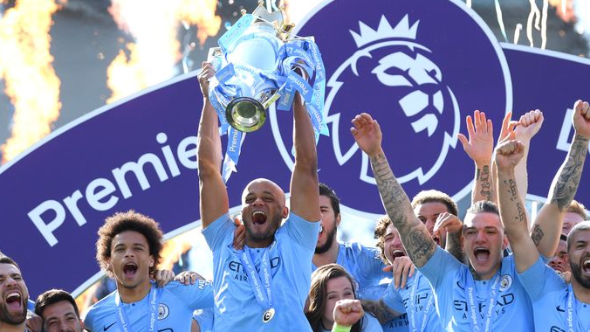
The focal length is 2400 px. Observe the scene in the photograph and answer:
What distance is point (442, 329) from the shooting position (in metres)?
10.0

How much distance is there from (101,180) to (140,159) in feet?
0.84

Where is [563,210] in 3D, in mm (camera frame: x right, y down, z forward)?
(1107, 182, 9906)

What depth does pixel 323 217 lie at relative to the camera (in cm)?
1120

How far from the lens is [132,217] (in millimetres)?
10997

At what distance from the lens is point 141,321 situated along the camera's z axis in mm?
10389

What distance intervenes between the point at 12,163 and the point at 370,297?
3.50m

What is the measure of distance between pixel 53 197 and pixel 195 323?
8.18ft

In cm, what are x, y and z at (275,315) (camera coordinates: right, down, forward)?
(-7, 57, 916)

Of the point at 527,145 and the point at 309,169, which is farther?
the point at 527,145

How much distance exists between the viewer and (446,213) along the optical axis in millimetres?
10239

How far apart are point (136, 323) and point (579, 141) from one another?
2.06 m

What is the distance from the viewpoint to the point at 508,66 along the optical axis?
13826 mm

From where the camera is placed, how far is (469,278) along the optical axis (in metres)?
9.87

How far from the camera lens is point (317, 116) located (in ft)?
30.8

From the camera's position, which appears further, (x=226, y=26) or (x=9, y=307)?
(x=226, y=26)

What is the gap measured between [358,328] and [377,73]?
164 inches

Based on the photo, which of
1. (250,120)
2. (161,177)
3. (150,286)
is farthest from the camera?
(161,177)

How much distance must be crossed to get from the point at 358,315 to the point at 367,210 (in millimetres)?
5230

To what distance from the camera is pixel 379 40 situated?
13821 millimetres

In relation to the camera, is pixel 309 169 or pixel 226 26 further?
pixel 226 26

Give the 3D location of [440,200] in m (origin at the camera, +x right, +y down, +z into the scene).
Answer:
(0.67, 0.16, 10.99)

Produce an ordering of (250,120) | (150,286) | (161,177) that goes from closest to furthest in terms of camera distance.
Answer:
(250,120) → (150,286) → (161,177)
